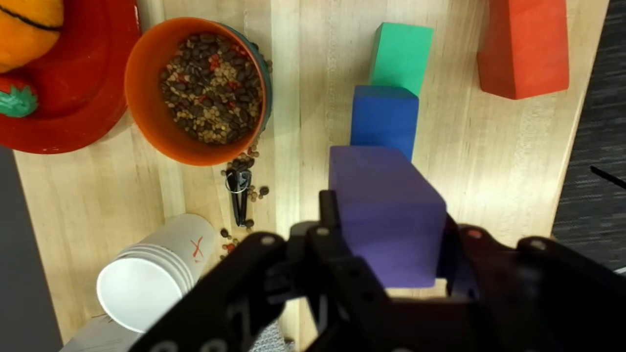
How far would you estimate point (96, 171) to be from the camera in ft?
1.348

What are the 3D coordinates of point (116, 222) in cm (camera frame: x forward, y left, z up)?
(43.0, 23.6, -5.6)

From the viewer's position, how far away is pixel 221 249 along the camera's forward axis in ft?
1.393

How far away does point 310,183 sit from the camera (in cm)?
38.3

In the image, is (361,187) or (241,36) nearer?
(361,187)

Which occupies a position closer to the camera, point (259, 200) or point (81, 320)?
point (259, 200)

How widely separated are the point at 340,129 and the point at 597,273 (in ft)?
0.892

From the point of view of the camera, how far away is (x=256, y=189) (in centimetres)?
39.3

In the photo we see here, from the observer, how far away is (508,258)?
11.0cm

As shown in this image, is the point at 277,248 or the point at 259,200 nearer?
the point at 277,248

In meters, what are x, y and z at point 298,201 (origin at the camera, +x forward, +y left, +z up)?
(0.391, 0.016, -0.028)

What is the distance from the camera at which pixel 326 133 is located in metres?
0.363

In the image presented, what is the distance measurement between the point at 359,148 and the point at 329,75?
167mm

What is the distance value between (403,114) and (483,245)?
0.327 feet

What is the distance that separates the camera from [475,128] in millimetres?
345

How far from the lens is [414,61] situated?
260mm

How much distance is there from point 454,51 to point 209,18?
0.229 m

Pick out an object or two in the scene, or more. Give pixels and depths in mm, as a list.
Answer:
- upright purple block (391,239): 130 mm
- blue block (384,117): 202 mm
